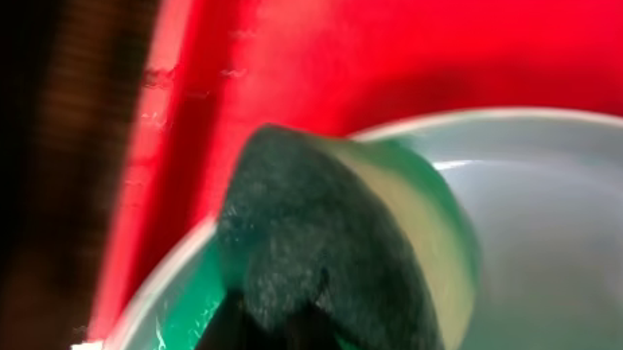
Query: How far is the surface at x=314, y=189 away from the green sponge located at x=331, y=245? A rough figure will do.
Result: 11 mm
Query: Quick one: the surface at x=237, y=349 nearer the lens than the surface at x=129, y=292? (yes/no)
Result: yes
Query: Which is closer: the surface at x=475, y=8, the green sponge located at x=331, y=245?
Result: the green sponge located at x=331, y=245
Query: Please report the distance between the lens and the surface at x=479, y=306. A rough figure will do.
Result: 108 mm
